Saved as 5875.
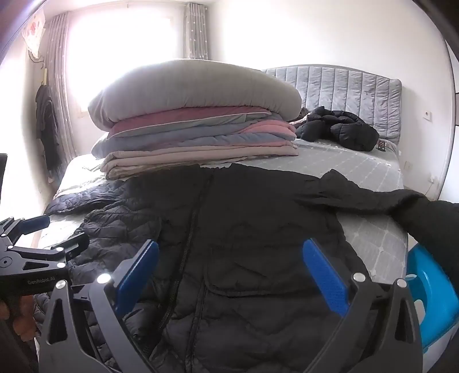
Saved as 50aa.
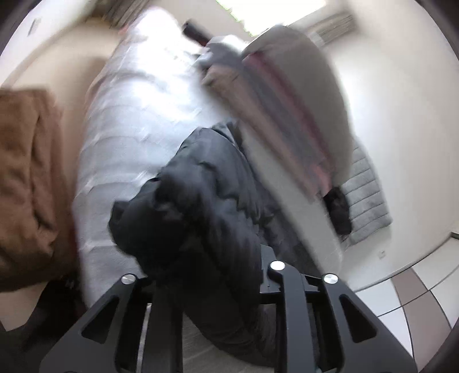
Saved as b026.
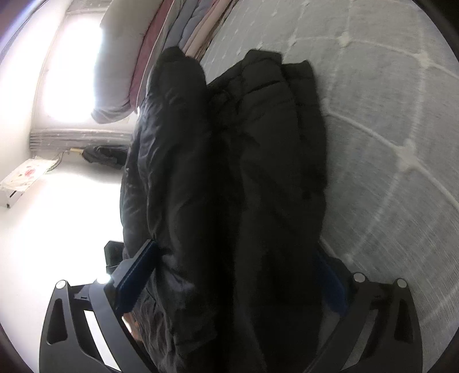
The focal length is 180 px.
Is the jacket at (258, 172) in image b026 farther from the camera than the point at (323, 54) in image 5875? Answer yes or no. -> no
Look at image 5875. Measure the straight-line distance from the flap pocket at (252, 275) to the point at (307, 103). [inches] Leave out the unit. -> 62.1
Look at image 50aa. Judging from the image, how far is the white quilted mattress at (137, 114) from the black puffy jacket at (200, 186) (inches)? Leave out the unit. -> 9.5
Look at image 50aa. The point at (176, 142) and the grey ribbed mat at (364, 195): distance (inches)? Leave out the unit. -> 75.4
